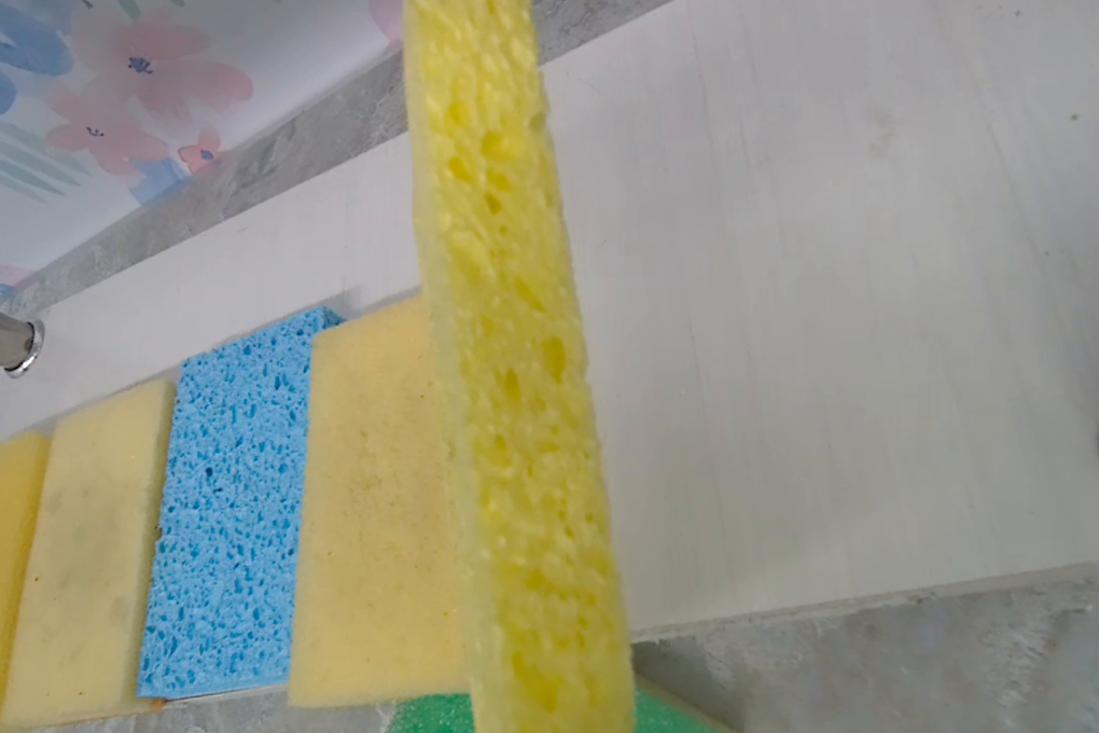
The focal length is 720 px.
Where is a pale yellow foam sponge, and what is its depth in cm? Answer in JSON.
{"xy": [542, 602], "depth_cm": 8.6}
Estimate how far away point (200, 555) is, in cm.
25.5
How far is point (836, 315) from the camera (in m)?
0.193
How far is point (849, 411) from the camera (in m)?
0.184
